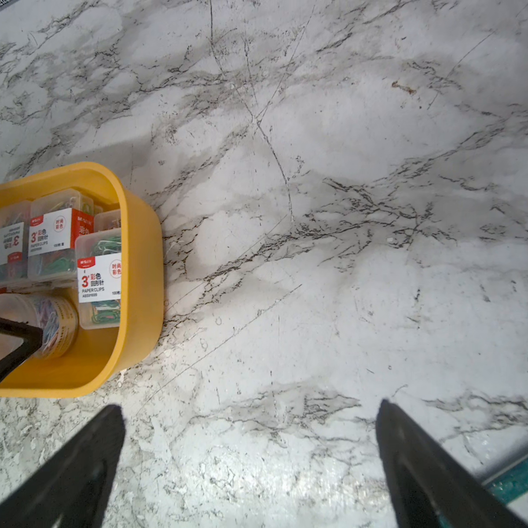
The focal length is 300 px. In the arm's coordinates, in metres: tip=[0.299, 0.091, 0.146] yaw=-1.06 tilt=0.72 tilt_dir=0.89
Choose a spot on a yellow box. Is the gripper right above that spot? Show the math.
Yellow box: pixel (96, 343)
Going straight down, the gripper lands at: (308, 365)
Gap right in the picture: about -0.199 m
Gap up in the picture: about 0.009 m
Picture right, in the arm's axes = (cos(yaw), sin(yaw)) = (cos(-1.06), sin(-1.06)) = (0.489, -0.872)
Picture up, in the arm's axes = (-sin(yaw), cos(yaw)) = (0.872, 0.489)
Move = gap right * picture right + gap up * picture up = -0.199 * (0.489, -0.872) + 0.009 * (0.872, 0.489) = (-0.089, 0.178) m
Goal = tip + move = (0.299, 0.091) + (-0.089, 0.178) = (0.210, 0.269) m
Distance to move = sqrt((-0.089)^2 + 0.178^2) = 0.199 m
Lined up (within 0.02 m)? 0.199 >= 0.02, so no
